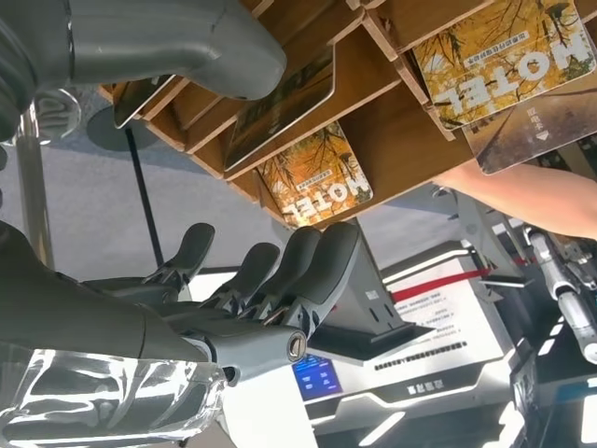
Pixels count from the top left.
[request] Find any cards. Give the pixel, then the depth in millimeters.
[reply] (510, 48), 152 mm
